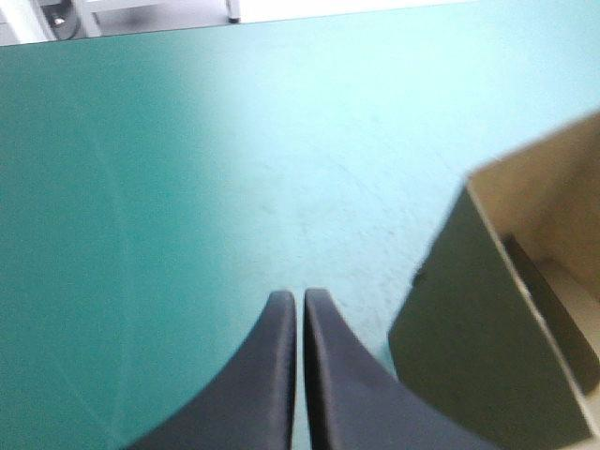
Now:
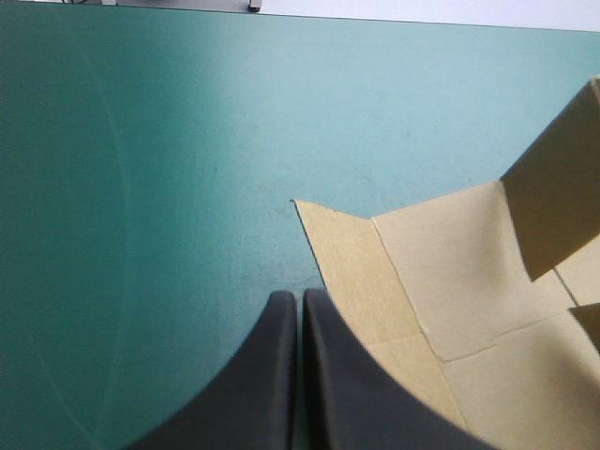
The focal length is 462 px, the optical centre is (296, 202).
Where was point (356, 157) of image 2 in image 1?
[330, 147]
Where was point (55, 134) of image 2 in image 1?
[50, 162]
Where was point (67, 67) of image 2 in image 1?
[54, 101]
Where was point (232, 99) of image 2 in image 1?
[210, 109]
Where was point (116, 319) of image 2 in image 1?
[122, 320]
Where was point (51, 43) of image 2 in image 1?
[37, 80]
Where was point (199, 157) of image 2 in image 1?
[183, 167]
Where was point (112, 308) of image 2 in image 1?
[117, 311]
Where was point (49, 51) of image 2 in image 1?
[36, 87]
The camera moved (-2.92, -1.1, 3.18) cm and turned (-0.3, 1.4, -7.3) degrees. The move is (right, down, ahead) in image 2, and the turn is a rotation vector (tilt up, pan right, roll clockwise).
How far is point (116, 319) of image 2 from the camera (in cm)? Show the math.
In image 1: (122, 320)
Lens distortion: small
With the camera's turn undone = (122, 320) rotated by (0.3, -1.4, 7.3) degrees = (96, 295)
Parallax in y = 295 - 319 = -24 px
Pixels from centre = 295 - 202 = 93 px
Depth = (focal length · move down - pixels from centre · move ahead) / parallax = (462 · (-1.1) - 93 · 3.18) / (-24) = (-508.2 - 295.74) / (-24) = -803.94 / (-24) = 33.5 cm
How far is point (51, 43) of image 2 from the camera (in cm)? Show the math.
In image 1: (37, 80)
Lens distortion: small
With the camera's turn undone = (37, 80) rotated by (0.3, -1.4, 7.3) degrees = (40, 43)
Parallax in x = 40 - 51 = -11 px
Pixels from centre = 40 - 296 = -256 px
Depth = (focal length · move right - pixels from centre · move ahead) / parallax = (462 · (-2.92) - (-256) · 3.18) / (-11) = (-1349.04 - (-814.08)) / (-11) = -534.96 / (-11) = 48.6 cm
